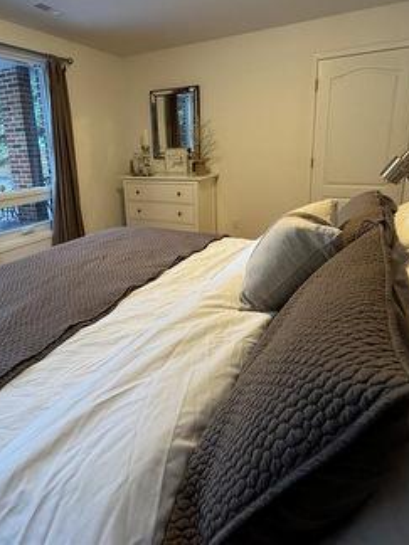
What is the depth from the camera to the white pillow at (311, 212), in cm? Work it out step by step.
Opposite edges: (284, 213), (335, 222)
Real size parallel to the image plane ≈ 21.6 cm
Size in pixels = sqrt((335 - 284)^2 + (222 - 213)^2) = 52 px
Focal length ≈ 340 px
Depth = focal length * real size / size in pixels = 340 * 21.6 / 52 = 141.2 cm
